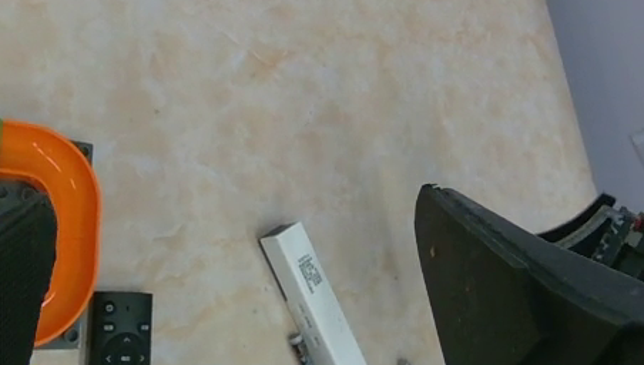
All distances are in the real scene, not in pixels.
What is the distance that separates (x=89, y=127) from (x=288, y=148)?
6.85 inches

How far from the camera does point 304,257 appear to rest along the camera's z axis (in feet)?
1.539

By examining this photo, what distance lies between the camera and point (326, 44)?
576 millimetres

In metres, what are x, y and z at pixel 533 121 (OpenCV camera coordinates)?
(0.260, -0.078, 0.801)

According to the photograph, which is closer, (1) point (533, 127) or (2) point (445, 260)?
(2) point (445, 260)

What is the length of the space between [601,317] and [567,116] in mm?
847

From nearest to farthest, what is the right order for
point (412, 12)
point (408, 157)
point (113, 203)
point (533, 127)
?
1. point (113, 203)
2. point (408, 157)
3. point (412, 12)
4. point (533, 127)

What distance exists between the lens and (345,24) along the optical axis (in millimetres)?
600

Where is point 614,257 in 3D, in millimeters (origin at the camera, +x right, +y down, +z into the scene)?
(170, 42, 389)

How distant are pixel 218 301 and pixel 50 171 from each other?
0.154 metres

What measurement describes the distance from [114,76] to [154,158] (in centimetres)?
6.5

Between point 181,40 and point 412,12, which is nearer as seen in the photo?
point 181,40

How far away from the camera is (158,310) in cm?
40.8

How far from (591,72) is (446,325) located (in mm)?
893

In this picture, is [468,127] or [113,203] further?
[468,127]

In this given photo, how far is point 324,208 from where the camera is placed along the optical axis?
52.9cm

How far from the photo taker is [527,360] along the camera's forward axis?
4.01 inches

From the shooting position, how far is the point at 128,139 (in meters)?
0.417

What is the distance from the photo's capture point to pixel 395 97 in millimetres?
627

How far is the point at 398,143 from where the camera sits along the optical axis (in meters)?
0.614

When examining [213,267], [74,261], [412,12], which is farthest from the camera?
[412,12]

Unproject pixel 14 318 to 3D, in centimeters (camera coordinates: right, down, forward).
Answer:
(-5.9, 2.6, 11.4)
